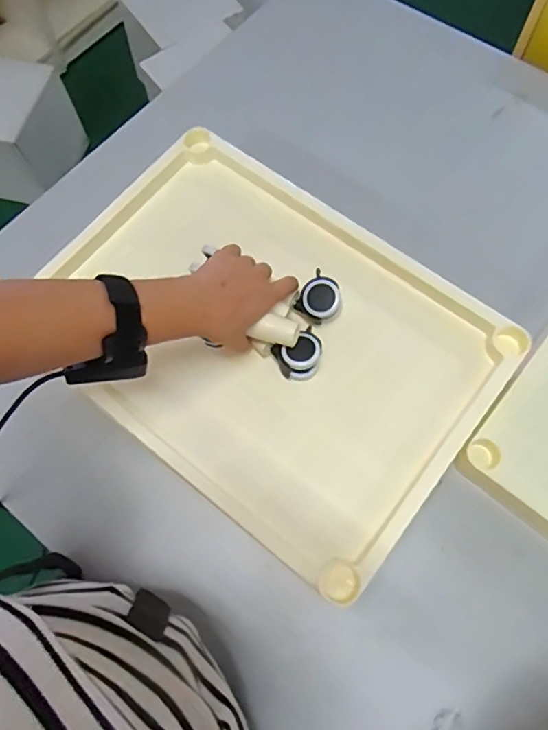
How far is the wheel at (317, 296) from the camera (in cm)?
56.3
